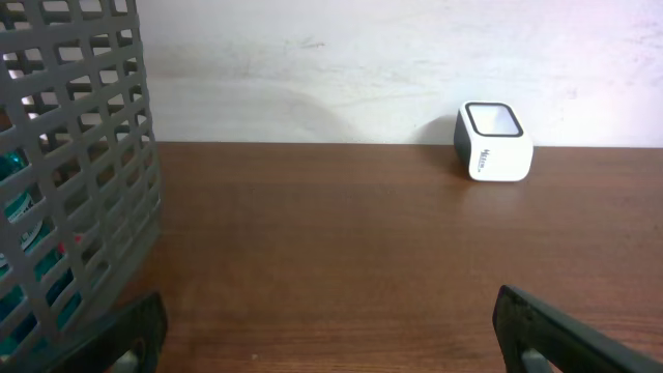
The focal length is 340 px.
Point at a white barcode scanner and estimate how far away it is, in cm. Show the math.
Position in the image: (493, 144)
Opposite edges: (454, 141), (530, 141)
Apparent span = 530 - 454 = 76 px
True span ≈ 11.7 cm
Distance = focal length × true span / apparent span = 340 × 11.7 / 76 = 52.3 cm
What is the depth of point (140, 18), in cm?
53.6
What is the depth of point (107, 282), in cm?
27.9
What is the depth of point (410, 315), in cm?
29.7
